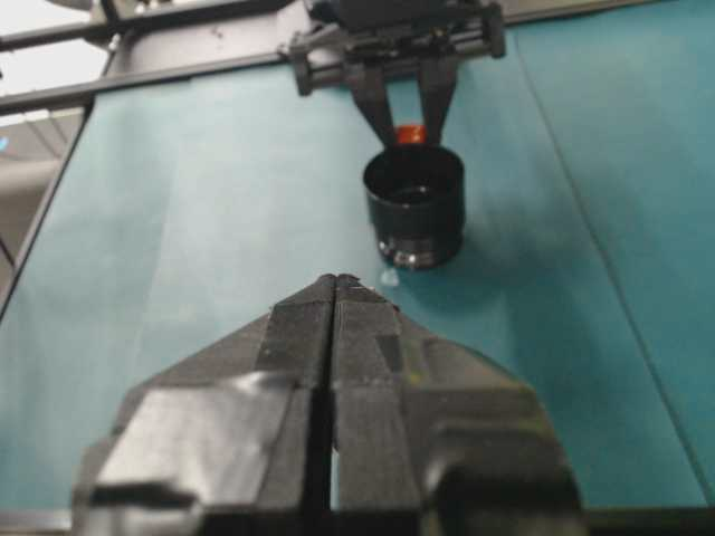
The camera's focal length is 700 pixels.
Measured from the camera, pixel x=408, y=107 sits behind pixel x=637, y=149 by 95 mm.
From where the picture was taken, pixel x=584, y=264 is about 484 mm away.
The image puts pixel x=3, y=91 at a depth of 821 mm.
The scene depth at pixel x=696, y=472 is 367 mm.
